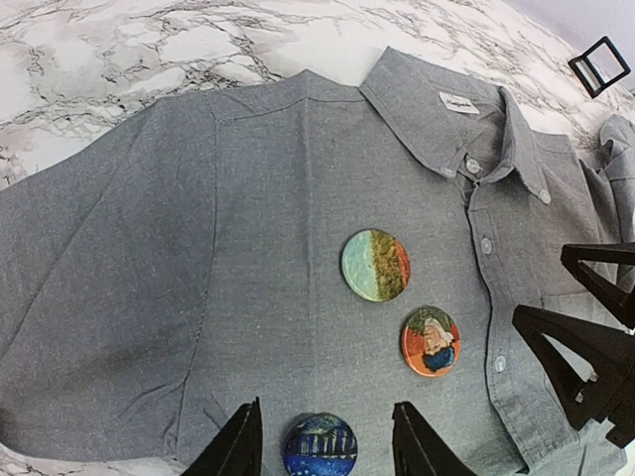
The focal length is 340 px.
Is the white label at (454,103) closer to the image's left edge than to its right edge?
no
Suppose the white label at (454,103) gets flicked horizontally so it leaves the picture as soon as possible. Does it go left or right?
right
